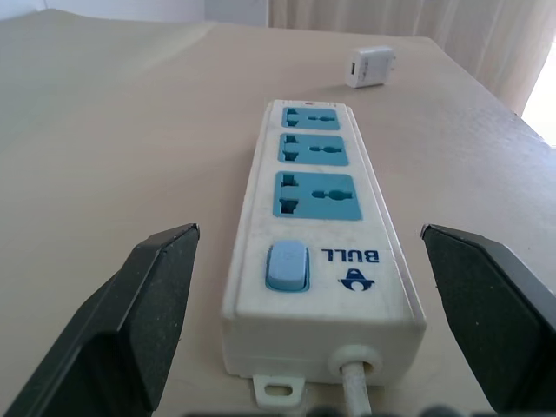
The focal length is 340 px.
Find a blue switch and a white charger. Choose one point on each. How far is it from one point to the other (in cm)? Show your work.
Blue switch: pixel (288, 255), depth ≈ 9.7 cm
White charger: pixel (369, 65), depth ≈ 31.7 cm
Difference across the image ≈ 16.9 cm
Depth difference = 31.7 - 9.7 = 22.0 cm
Total distance = √(difference across the image² + depth difference²) = √(16.9² + 22.0²) = 27.7 cm
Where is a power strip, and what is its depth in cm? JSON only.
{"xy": [321, 299], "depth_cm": 9.0}
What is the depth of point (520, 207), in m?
0.187
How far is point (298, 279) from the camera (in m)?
0.091
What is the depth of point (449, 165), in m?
0.222
